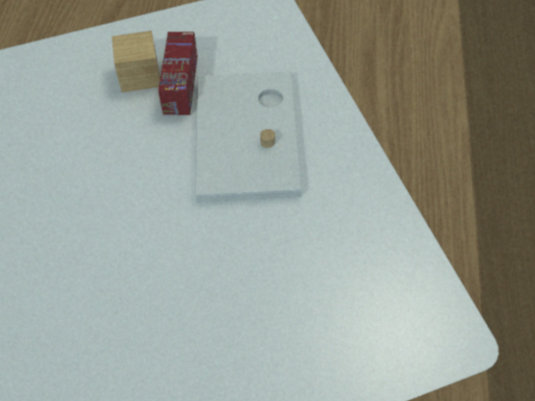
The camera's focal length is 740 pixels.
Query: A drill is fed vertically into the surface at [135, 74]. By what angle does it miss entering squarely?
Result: About 90 deg.
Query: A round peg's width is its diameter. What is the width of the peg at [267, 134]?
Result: About 1 cm.
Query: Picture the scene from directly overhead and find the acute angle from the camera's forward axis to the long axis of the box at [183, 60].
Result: About 4 deg.
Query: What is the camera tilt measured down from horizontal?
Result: About 54 deg.
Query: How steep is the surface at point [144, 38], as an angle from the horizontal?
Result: About 0 deg.
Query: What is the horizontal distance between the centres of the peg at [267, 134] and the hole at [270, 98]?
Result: About 4 cm.
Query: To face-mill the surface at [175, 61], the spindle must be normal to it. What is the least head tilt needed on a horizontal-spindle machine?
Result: About 90 deg.
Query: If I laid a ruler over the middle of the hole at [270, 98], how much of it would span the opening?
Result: About 2 cm.
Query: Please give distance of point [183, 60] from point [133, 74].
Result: About 4 cm.
